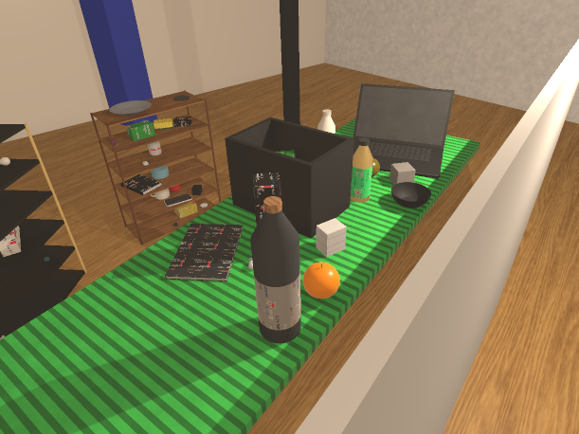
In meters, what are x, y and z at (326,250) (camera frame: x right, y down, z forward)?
(0.094, 0.085, 1.030)

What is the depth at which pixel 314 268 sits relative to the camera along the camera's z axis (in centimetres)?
89.4

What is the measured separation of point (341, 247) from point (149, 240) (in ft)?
5.355

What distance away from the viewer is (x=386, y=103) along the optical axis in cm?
157.8

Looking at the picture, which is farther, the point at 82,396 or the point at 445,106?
the point at 445,106

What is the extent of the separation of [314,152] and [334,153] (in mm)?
164

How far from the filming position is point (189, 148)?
7.876 ft

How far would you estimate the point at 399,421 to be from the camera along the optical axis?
1.263 feet

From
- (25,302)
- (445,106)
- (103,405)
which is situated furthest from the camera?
(25,302)

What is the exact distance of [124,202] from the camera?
275.3cm

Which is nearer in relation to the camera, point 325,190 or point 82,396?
point 82,396

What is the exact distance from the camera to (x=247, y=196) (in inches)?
47.22

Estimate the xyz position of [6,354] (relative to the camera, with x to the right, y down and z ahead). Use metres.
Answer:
(-0.571, 0.278, 0.814)

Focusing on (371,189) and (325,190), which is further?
(371,189)

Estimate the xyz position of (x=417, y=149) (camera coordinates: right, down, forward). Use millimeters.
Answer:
(481, -255, 1530)

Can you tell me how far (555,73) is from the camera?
0.753 m

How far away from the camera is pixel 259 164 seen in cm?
110.2

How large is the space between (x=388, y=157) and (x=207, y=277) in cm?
83.2

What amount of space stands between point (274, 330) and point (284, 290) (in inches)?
4.26

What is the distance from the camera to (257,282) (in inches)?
29.63

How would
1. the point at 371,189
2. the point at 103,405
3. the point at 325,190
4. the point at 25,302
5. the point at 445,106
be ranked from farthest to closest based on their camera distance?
the point at 25,302 > the point at 445,106 > the point at 371,189 > the point at 325,190 > the point at 103,405

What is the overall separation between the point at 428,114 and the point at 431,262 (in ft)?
4.412

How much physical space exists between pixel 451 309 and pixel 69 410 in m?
0.668
